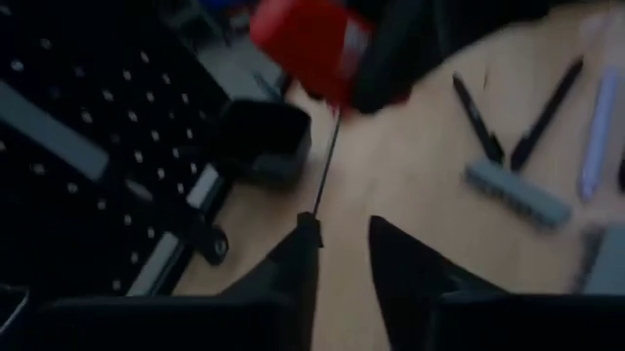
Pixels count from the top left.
**Question:** Now determine: the surface at (315, 127) or the surface at (560, 156), which is farther from the camera?
**Answer:** the surface at (315, 127)

**Question:** How far does the surface at (168, 214) lie from the point of view of this shot? I need it in inches.
**Answer:** ~11.2 in

**Question:** For this photo, is the surface at (409, 183) or the surface at (327, 19) closer to the camera?
**Answer:** the surface at (327, 19)

**Question:** The surface at (380, 89) vs the surface at (216, 285), which is nearer the lens?
**Answer:** the surface at (380, 89)

**Question:** Find the real distance, not the image one, between the surface at (327, 19) and the surface at (216, 285). I need it in inches.
**Answer:** ~13.1 in

